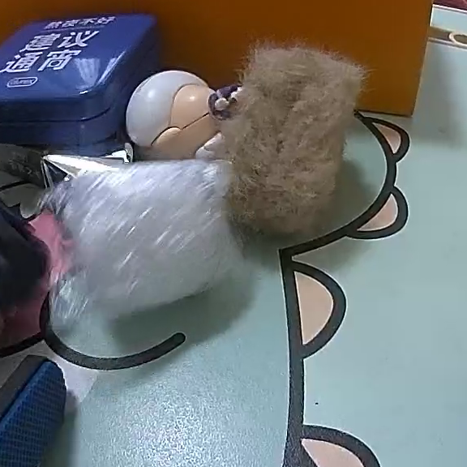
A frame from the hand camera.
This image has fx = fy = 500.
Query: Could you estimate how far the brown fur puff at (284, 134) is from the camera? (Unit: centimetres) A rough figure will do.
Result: 13 centimetres
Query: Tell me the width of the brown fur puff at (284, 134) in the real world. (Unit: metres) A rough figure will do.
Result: 0.03 metres
